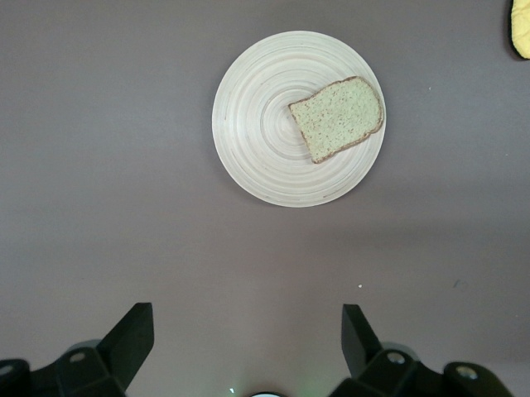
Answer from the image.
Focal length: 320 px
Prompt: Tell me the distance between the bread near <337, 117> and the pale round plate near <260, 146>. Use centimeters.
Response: Around 15 centimeters.

